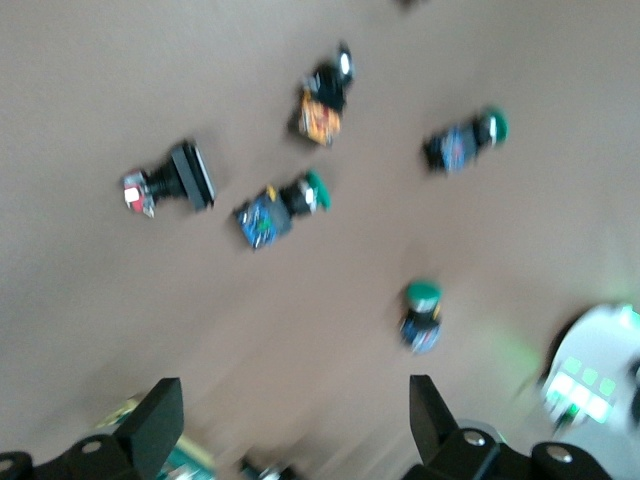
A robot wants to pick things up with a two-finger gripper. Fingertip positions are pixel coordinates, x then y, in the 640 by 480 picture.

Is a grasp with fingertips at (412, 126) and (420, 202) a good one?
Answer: No

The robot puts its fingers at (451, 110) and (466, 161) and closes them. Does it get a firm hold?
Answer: Yes

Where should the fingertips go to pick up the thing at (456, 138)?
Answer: [[451, 102], [474, 165]]

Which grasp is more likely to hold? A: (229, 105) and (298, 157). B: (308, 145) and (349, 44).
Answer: B

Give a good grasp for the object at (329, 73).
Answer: [[288, 81], [349, 103]]

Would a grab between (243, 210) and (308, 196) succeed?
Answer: No

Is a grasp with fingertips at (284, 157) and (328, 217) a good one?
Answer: Yes

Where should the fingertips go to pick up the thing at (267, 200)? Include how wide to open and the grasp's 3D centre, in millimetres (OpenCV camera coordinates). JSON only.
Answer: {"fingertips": [[242, 168], [291, 244]], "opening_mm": 82, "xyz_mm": [-47, -28, 336]}

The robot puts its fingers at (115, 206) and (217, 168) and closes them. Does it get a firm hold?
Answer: Yes

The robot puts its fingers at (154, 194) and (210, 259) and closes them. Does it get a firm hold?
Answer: No

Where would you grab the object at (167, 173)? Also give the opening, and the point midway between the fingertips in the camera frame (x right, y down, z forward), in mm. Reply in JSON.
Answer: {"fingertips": [[159, 230], [172, 122]], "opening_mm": 84, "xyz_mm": [-120, -49, 296]}

